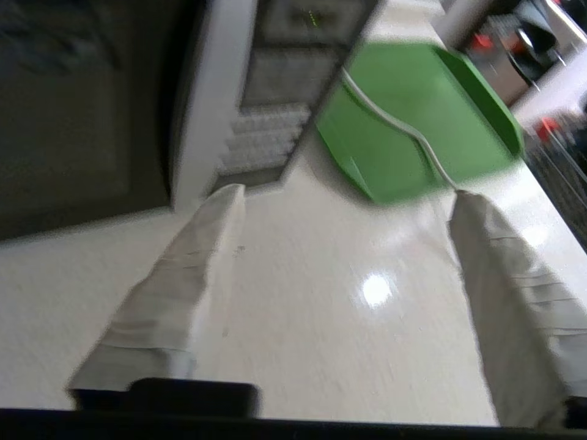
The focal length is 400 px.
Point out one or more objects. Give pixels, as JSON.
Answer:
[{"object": "white cable", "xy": [402, 124]}]

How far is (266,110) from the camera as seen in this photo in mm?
287

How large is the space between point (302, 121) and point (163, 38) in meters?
0.14

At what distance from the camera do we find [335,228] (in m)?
0.46

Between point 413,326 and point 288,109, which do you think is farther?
point 413,326

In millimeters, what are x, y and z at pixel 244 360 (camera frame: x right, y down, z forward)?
(-43, 125, 352)

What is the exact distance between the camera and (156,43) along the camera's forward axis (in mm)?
213

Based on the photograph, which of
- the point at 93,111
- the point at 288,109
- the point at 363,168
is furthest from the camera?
the point at 363,168

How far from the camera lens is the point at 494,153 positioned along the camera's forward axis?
2.148ft

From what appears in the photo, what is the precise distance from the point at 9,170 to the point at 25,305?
122 millimetres

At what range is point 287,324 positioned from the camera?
0.38m

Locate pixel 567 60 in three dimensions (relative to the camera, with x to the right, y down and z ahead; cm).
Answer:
(87.7, -51.3, 121.5)

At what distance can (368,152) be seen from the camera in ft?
1.79

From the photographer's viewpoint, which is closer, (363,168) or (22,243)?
(22,243)

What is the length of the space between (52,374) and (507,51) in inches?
66.53

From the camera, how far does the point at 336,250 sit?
1.465 feet

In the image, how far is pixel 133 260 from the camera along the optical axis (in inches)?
14.30

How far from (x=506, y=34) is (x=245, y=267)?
1.43 m
